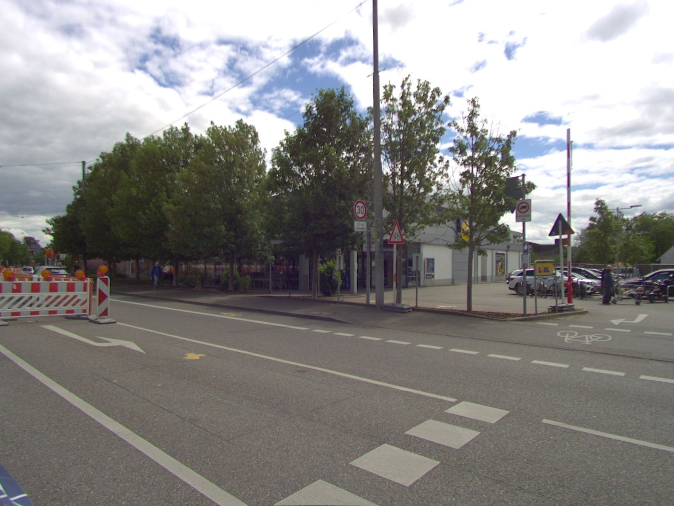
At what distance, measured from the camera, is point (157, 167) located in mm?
25130

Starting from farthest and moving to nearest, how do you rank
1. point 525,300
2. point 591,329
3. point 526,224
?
point 525,300, point 526,224, point 591,329

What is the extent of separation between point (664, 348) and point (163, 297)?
19510 mm

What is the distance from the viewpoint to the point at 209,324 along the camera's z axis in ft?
37.9

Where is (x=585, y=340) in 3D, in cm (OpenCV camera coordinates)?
(514, 176, 897)

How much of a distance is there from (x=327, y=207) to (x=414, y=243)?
337 cm

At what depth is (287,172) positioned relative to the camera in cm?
1656

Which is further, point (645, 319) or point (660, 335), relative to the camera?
point (645, 319)

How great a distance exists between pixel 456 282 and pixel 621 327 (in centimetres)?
2670

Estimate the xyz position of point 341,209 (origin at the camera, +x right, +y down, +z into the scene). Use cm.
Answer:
(15, -151, 1516)

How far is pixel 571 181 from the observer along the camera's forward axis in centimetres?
1513

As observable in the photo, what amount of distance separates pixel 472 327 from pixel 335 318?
3917 mm

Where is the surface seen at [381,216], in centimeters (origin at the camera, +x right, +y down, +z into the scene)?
(138, -110, 1332)

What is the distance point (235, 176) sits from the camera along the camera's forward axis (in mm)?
20913

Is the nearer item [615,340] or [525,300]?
[615,340]

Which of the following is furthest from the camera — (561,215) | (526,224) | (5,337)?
(561,215)

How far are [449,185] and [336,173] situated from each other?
167 inches

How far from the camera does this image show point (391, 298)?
82.1 feet

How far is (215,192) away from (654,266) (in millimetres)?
75379

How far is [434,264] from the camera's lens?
34.1 meters

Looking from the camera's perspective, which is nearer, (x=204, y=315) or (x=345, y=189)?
(x=204, y=315)

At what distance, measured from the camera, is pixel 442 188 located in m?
13.7

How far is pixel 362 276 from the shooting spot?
30.8m
